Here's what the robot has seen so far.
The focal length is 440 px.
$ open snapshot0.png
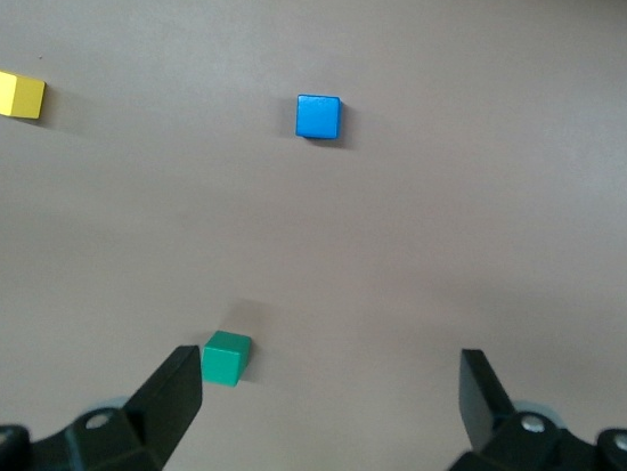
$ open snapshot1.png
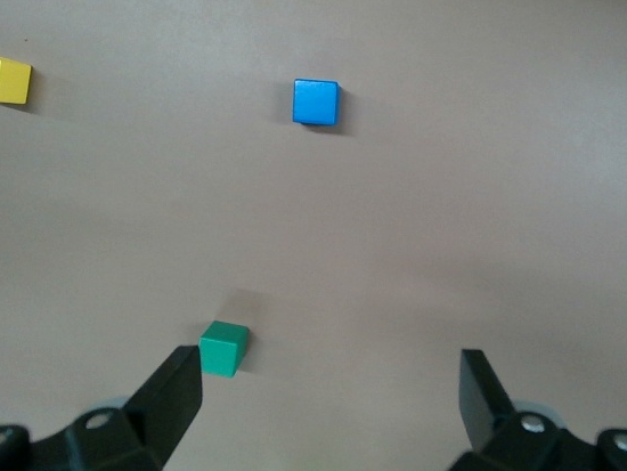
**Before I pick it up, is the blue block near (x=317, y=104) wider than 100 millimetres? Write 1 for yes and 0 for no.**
0

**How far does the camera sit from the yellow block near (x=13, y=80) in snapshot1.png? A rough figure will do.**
531 millimetres or so.

